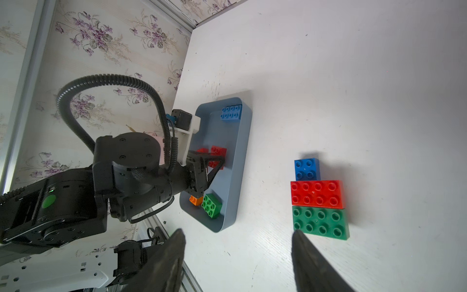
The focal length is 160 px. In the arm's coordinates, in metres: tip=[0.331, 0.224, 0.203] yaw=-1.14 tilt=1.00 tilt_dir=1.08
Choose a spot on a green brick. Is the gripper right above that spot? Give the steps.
Green brick: pixel (321, 222)
Going straight down, the gripper lands at: (321, 215)
Error right in the picture ≈ -0.002 m
Error up in the picture ≈ -0.008 m
Picture right, in the arm's axes = (cos(yaw), sin(yaw)) = (cos(-1.14), sin(-1.14)) = (0.418, -0.909)
Picture up, in the arm's axes = (-sin(yaw), cos(yaw)) = (0.909, 0.418)
Move = error right × picture right + error up × picture up = -0.002 × (0.418, -0.909) + (-0.008) × (0.909, 0.418) = (-0.008, -0.002) m
Goal = tip + move = (0.331, 0.224) + (-0.008, -0.002) = (0.323, 0.222) m
Length of the move = √((-0.008)² + (-0.002)²) = 0.008 m
Lined up (within 0.02 m)? 0.008 < 0.02, so yes
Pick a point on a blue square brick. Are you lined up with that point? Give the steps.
Blue square brick: pixel (307, 168)
Going straight down, the gripper lands at: (321, 215)
Error right in the picture ≈ -0.019 m
Error up in the picture ≈ 0.059 m
Picture right, in the arm's axes = (cos(yaw), sin(yaw)) = (cos(-1.14), sin(-1.14)) = (0.418, -0.909)
Picture up, in the arm's axes = (-sin(yaw), cos(yaw)) = (0.909, 0.418)
Move = error right × picture right + error up × picture up = -0.019 × (0.418, -0.909) + 0.059 × (0.909, 0.418) = (0.046, 0.042) m
Goal = tip + move = (0.331, 0.224) + (0.046, 0.042) = (0.377, 0.266) m
Length of the move = √(0.046² + 0.042²) = 0.062 m
Lined up (within 0.02 m)? 0.062 ≥ 0.02, so no
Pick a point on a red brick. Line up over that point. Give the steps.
Red brick: pixel (316, 194)
Going straight down, the gripper lands at: (321, 215)
Error right in the picture ≈ -0.003 m
Error up in the picture ≈ 0.025 m
Picture right, in the arm's axes = (cos(yaw), sin(yaw)) = (cos(-1.14), sin(-1.14)) = (0.418, -0.909)
Picture up, in the arm's axes = (-sin(yaw), cos(yaw)) = (0.909, 0.418)
Move = error right × picture right + error up × picture up = -0.003 × (0.418, -0.909) + 0.025 × (0.909, 0.418) = (0.021, 0.013) m
Goal = tip + move = (0.331, 0.224) + (0.021, 0.013) = (0.352, 0.237) m
Length of the move = √(0.021² + 0.013²) = 0.025 m
Lined up before moving (within 0.02 m)? 0.025 ≥ 0.02, so no
